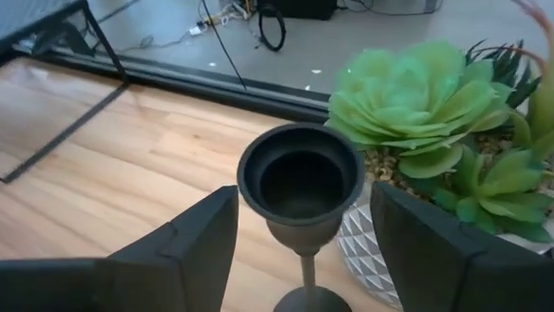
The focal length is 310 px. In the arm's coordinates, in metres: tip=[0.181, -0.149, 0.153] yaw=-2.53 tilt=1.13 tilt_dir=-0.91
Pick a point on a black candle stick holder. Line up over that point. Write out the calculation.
Black candle stick holder: pixel (301, 164)
Going straight down, the gripper lands at: (308, 194)
Gap right in the picture ≈ -0.001 m
Gap up in the picture ≈ 0.000 m
Picture right, in the arm's axes = (cos(yaw), sin(yaw)) = (cos(-2.53), sin(-2.53)) = (-0.819, -0.574)
Picture up, in the arm's axes = (-sin(yaw), cos(yaw)) = (0.574, -0.819)
Move = gap right * picture right + gap up * picture up = -0.001 * (-0.819, -0.574) + 0.000 * (0.574, -0.819) = (0.001, 0.001) m
Target = tip + move = (0.181, -0.149) + (0.001, 0.001) = (0.182, -0.148) m
Distance to move = sqrt(0.001^2 + 0.001^2) = 0.001 m
Lined up before the move (within 0.02 m)? 0.001 < 0.02, so yes
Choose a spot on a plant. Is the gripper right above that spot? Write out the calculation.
Plant: pixel (412, 99)
Going straight down, the gripper lands at: (308, 194)
Gap right in the picture ≈ 0.061 m
Gap up in the picture ≈ 0.072 m
Picture right, in the arm's axes = (cos(yaw), sin(yaw)) = (cos(-2.53), sin(-2.53)) = (-0.819, -0.574)
Picture up, in the arm's axes = (-sin(yaw), cos(yaw)) = (0.574, -0.819)
Move = gap right * picture right + gap up * picture up = 0.061 * (-0.819, -0.574) + 0.072 * (0.574, -0.819) = (-0.009, -0.094) m
Target = tip + move = (0.181, -0.149) + (-0.009, -0.094) = (0.172, -0.243) m
Distance to move = sqrt((-0.009)^2 + (-0.094)^2) = 0.094 m
Lined up (within 0.02 m)? 0.094 >= 0.02, so no
